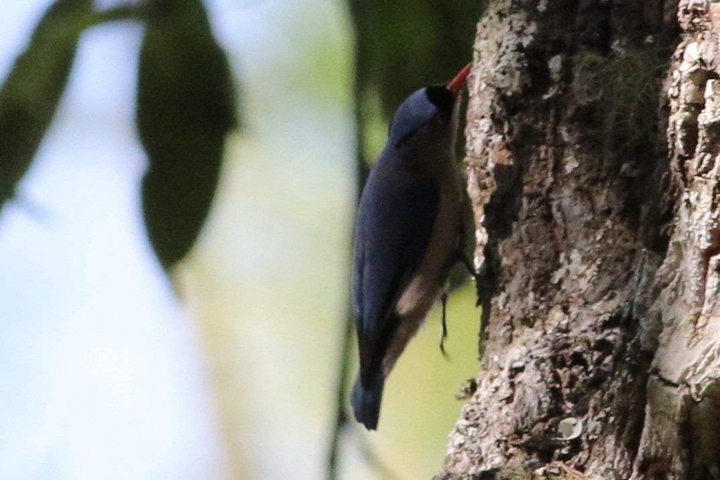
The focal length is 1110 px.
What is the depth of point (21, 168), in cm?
40.7
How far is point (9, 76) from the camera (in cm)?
40.7
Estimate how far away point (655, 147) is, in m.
0.299
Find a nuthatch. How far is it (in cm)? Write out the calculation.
Location: (406, 234)
Edges: (366, 424), (466, 68)
Span in pixels = sqrt((466 - 366)**2 + (424 - 68)**2) = 370 px
Physical span ~ 12.3 cm
Distance from the camera = focal length * physical span / span in pixels = 1110 * 12.3 / 370 = 36.9 cm
